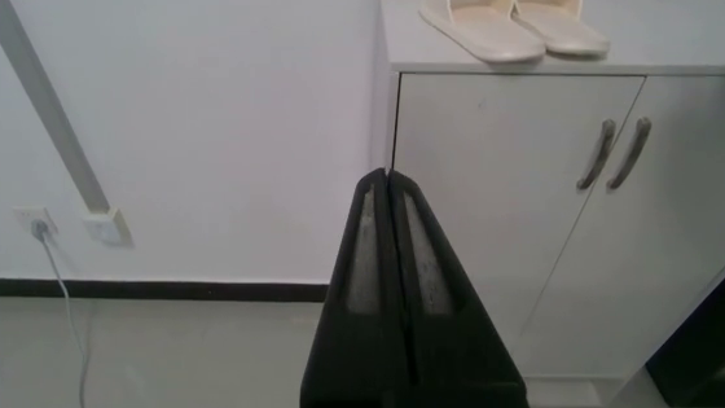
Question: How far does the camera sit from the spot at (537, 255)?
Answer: Roughly 534 millimetres.

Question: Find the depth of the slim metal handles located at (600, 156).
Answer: Roughly 426 millimetres.

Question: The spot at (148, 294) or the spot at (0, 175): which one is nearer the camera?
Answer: The spot at (0, 175).

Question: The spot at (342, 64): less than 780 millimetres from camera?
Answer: Yes.

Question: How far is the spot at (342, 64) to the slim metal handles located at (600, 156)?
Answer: Roughly 372 millimetres.

